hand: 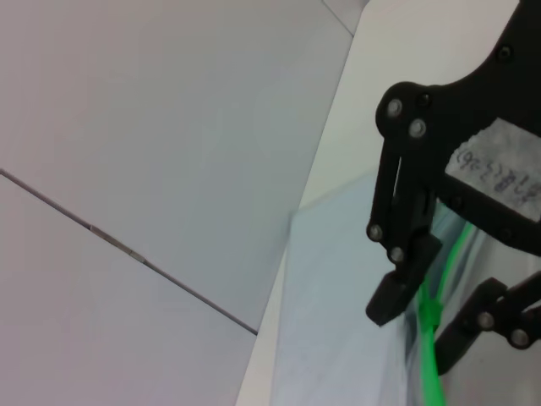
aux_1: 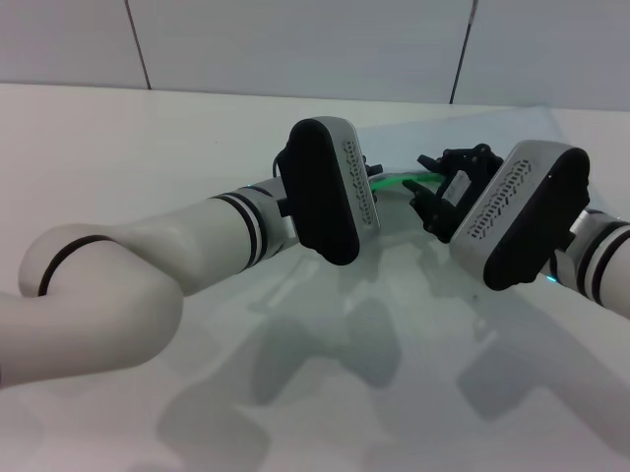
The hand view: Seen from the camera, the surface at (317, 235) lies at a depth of 460 millimeters.
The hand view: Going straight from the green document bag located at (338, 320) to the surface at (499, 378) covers 129 millimeters.
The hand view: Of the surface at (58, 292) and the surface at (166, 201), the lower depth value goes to the surface at (58, 292).
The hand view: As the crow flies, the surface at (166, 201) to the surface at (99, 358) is 124 millimeters.
